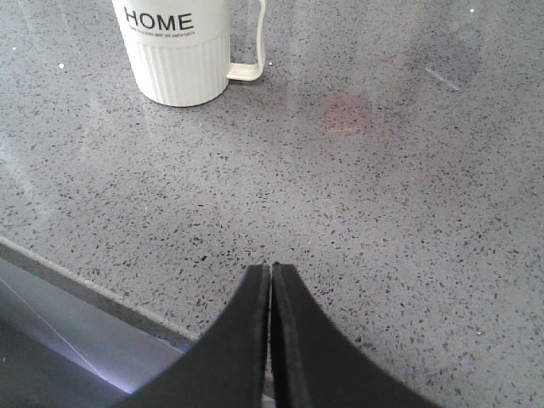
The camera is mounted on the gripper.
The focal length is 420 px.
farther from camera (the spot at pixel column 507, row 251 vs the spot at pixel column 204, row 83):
the spot at pixel column 204, row 83
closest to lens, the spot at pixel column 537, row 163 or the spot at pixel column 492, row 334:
the spot at pixel column 492, row 334
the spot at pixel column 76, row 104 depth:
0.32 m
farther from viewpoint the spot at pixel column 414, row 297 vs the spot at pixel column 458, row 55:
the spot at pixel column 458, row 55
